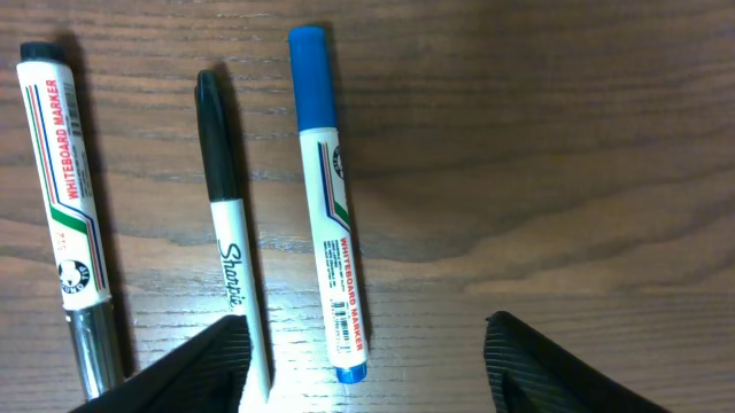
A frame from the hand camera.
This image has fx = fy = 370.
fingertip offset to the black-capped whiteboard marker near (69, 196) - left 4.4 inches; up 0.6 inches; forward 2.2 inches
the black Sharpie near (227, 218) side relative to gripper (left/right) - left
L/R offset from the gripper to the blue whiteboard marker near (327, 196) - left 0.5 inches
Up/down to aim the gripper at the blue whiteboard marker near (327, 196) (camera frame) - up
